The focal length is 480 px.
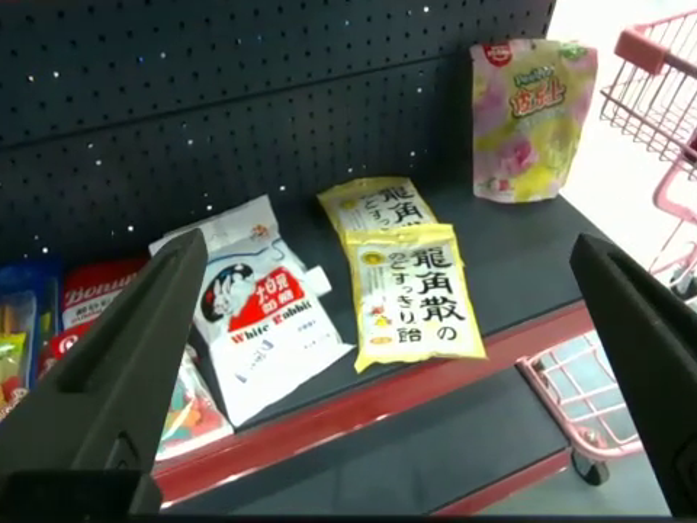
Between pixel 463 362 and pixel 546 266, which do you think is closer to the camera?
pixel 463 362

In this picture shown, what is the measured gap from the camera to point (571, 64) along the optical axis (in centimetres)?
59.0

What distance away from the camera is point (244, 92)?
20.98 inches

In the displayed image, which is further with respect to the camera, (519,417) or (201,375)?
(519,417)

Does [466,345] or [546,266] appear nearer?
[466,345]

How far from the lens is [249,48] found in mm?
505

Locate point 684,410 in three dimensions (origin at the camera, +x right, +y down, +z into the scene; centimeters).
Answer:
(6.0, 2.7, 8.3)

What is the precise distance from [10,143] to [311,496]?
0.637 meters

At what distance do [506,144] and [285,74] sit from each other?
0.949ft

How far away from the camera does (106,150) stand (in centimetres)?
51.8

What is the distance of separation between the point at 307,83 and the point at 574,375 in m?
0.871

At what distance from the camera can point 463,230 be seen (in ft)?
2.040

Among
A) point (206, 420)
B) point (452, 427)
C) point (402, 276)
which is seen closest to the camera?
point (206, 420)

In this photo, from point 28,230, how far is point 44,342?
0.445ft

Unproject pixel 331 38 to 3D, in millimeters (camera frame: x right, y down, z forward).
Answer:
(-18, -245, 530)

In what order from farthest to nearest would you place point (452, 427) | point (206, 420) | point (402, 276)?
point (452, 427) > point (402, 276) > point (206, 420)

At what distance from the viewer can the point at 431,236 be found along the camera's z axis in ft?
1.921

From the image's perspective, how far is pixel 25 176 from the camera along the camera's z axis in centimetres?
50.4

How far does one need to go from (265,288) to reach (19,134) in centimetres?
28.4

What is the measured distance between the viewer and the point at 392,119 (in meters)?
0.626

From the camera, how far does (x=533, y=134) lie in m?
0.607

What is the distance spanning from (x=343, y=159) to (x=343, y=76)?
0.109 meters

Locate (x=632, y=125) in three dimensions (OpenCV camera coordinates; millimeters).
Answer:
(365, -174, 609)
